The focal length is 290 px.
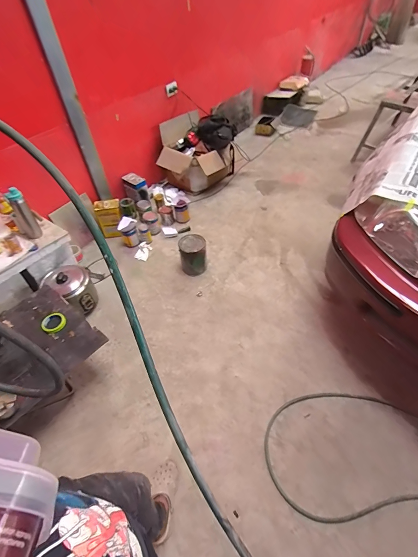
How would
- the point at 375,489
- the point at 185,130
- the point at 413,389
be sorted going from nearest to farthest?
1. the point at 375,489
2. the point at 413,389
3. the point at 185,130

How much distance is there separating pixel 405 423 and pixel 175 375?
1031 mm

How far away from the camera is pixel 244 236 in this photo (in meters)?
2.03

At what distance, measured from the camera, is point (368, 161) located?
139.5 centimetres

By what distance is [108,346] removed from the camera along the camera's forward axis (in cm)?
151.2

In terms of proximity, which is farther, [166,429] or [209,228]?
[209,228]

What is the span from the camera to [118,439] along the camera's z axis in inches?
47.50

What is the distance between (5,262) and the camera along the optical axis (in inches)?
55.12

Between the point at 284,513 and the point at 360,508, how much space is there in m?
0.28

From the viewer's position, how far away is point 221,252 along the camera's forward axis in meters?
1.98

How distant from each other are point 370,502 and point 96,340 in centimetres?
121.7

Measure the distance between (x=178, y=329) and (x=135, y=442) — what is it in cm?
56.7

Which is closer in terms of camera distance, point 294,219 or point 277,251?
point 277,251

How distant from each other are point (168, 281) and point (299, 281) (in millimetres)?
799

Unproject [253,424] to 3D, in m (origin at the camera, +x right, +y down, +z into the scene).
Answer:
(0.190, 0.625, 1.257)

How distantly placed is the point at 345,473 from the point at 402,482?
201mm

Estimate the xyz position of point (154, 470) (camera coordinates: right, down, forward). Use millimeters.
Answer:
(-207, 735, 1128)

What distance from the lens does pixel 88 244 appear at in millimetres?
2041

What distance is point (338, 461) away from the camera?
119.8 centimetres

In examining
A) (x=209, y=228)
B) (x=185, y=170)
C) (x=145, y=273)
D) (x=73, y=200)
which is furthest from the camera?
(x=185, y=170)

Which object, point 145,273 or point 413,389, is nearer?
point 413,389

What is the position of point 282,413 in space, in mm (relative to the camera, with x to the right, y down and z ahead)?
(327, 603, 1318)

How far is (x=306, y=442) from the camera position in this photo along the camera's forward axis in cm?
124.7
